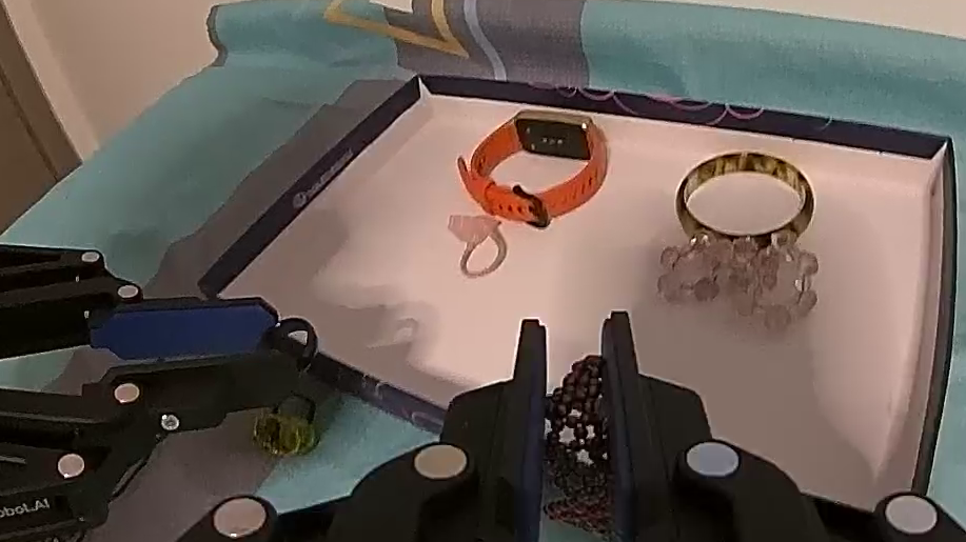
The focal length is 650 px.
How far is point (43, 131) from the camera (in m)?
1.106
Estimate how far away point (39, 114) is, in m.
1.089
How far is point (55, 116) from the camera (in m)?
1.129
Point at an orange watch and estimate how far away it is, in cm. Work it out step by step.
Location: (538, 133)
Edges: (482, 207), (596, 126)
Span in pixels = √((596 - 482)² + (207 - 126)²) = 140 px
Real span ≈ 6.9 cm
Distance = focal length · real span / span in pixels = 650 · 6.9 / 140 = 32.0 cm
